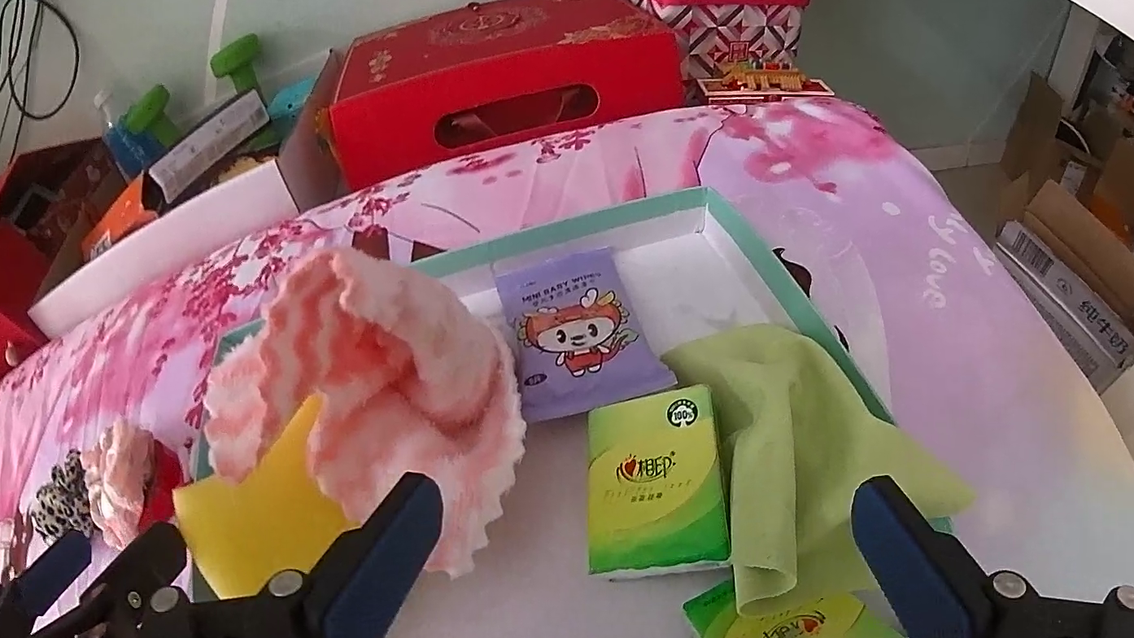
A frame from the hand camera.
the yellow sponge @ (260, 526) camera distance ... 12cm
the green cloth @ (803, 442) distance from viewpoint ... 15cm
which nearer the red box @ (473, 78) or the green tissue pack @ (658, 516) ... the green tissue pack
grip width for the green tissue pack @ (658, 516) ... 5cm
